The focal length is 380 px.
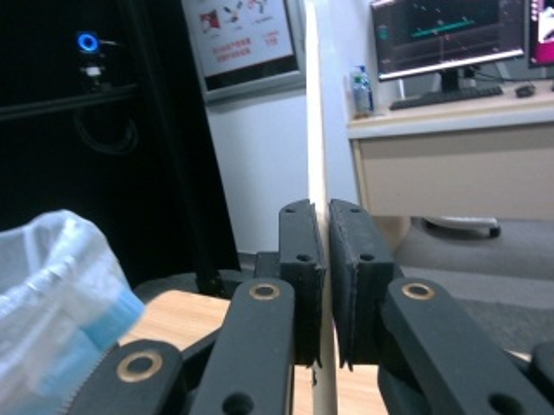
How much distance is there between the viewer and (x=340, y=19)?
57.40 inches

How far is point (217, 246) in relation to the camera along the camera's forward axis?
6.021 ft

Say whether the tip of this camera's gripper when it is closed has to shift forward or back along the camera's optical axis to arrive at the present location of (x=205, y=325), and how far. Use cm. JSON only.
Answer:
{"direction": "forward", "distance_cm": 53.2}

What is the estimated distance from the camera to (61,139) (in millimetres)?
1421

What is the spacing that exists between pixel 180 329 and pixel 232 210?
1.419 m

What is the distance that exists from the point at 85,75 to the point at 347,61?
3.377 ft

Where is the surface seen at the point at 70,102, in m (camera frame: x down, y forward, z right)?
(-0.387, 1.405, -0.763)

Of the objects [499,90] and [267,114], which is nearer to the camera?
[499,90]

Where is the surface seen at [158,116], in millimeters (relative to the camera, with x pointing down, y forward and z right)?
(-385, 1604, -500)

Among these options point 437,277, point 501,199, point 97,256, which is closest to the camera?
point 97,256

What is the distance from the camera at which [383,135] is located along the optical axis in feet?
4.789

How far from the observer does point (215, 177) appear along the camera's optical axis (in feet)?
5.567

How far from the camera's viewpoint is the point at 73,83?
1437 mm

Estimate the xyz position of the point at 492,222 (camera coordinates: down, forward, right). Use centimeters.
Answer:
(7.3, 182.7, 107.0)

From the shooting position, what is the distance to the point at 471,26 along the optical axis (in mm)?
1491

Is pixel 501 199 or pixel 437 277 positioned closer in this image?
pixel 501 199

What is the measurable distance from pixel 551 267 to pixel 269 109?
1.381 metres

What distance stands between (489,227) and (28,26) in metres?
2.125

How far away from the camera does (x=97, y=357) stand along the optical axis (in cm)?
25.8

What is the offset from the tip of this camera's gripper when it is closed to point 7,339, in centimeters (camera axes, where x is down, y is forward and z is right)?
(6.8, 10.3, -16.4)

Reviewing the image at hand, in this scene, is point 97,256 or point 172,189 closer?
point 97,256

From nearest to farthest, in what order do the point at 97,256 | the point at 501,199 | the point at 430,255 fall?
the point at 97,256, the point at 501,199, the point at 430,255

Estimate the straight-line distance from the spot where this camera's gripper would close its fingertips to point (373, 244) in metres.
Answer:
0.032

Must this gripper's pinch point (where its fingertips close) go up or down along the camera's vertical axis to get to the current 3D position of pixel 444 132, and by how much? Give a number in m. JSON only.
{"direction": "up", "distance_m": 0.279}

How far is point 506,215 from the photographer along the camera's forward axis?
133.9cm

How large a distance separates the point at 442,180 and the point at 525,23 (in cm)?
67.5
